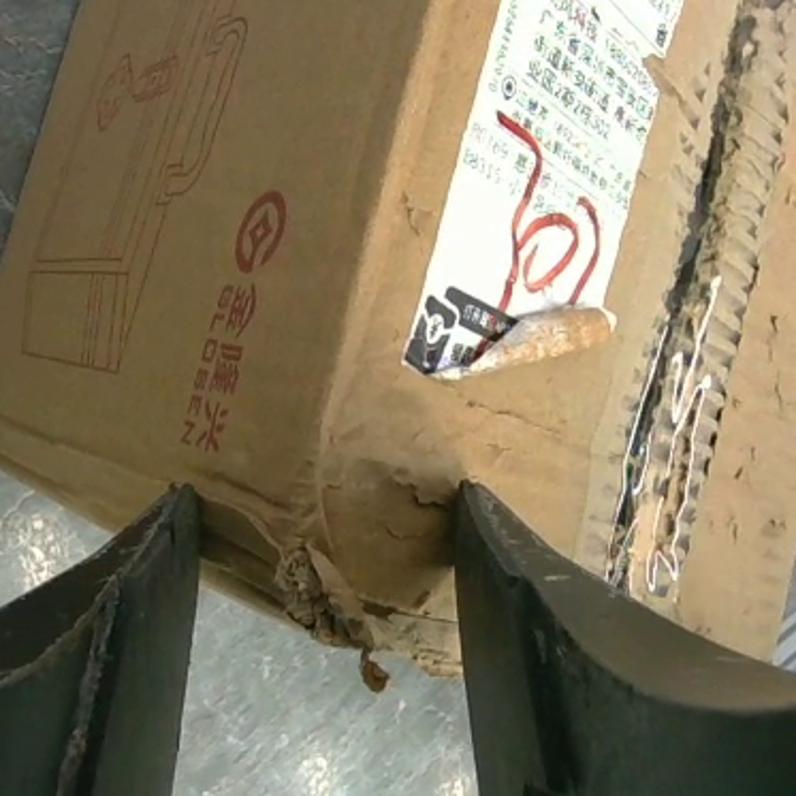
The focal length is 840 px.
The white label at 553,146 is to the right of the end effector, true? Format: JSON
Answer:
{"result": true}
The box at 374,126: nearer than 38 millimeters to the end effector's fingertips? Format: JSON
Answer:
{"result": false}
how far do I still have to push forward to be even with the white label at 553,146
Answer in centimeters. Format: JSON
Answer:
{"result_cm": 5.1}
